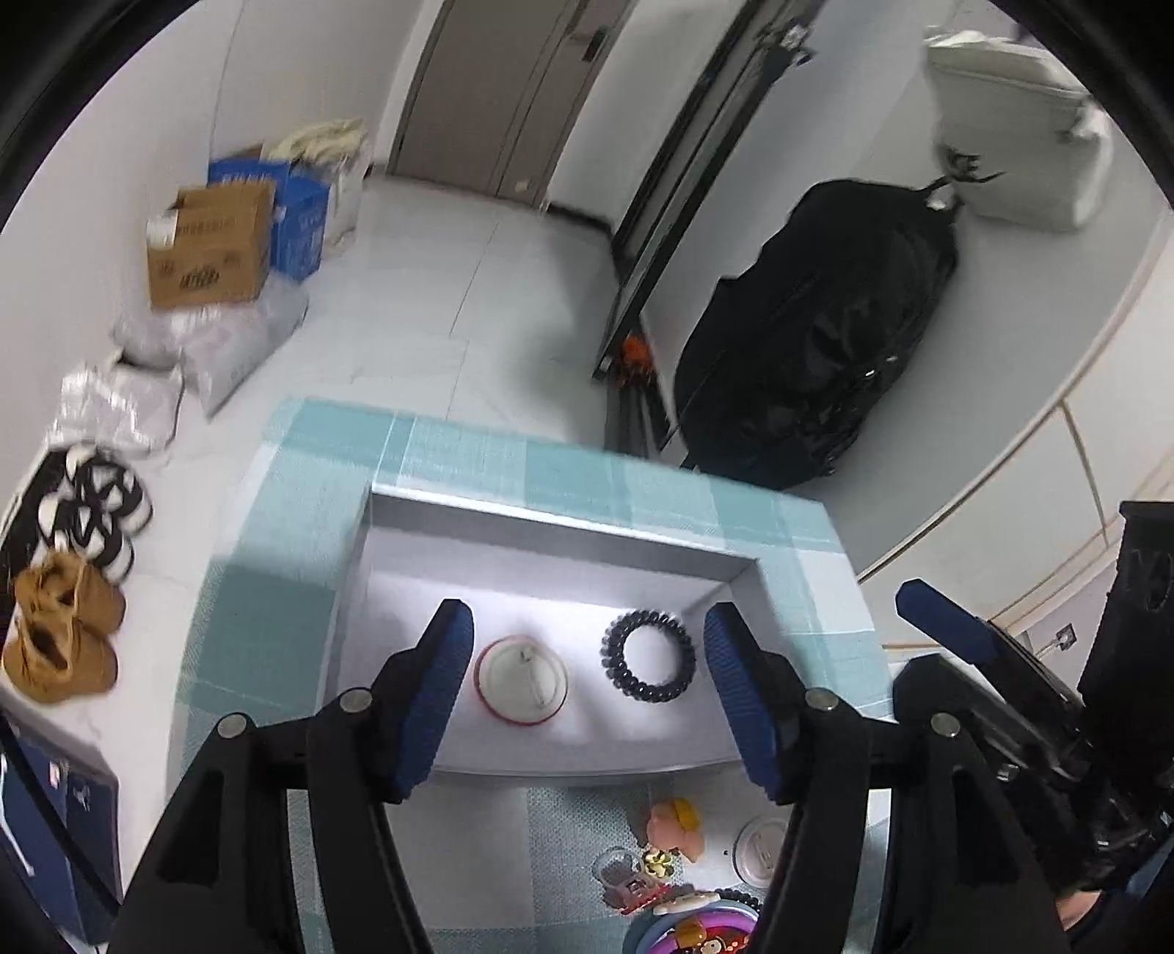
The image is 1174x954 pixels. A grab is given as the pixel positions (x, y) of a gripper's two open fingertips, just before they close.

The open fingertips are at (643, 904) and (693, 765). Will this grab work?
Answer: No

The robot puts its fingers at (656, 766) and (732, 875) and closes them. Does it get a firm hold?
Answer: No

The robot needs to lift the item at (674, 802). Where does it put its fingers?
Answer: [[616, 826], [712, 831]]

